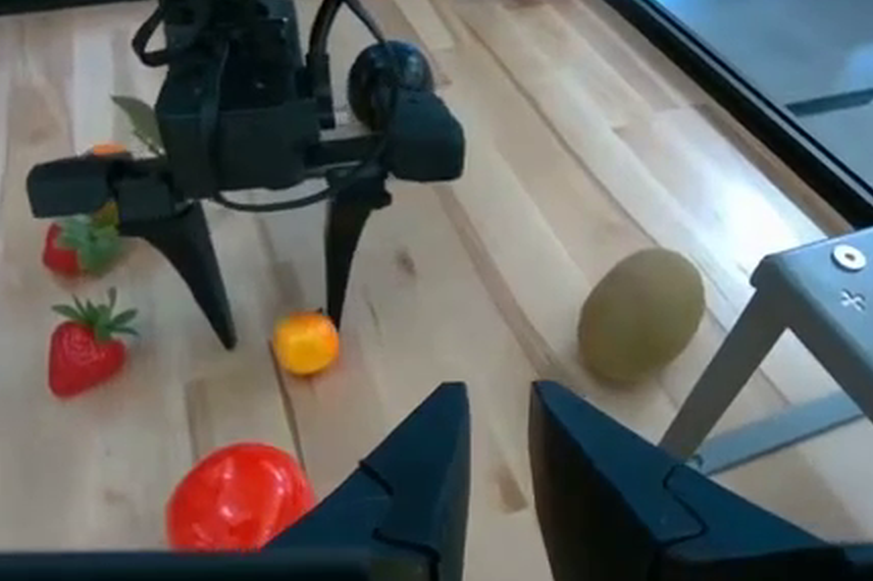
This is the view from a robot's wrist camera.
The estimated depth of the brown kiwi seen at (x=645, y=306) from the camera is thirty-one centimetres.
Measured at the fingertips, my distance to the leaf seen at (x=137, y=111) is thirty-five centimetres.
The camera is separated from the red strawberry seen at (x=88, y=355) by thirty centimetres.
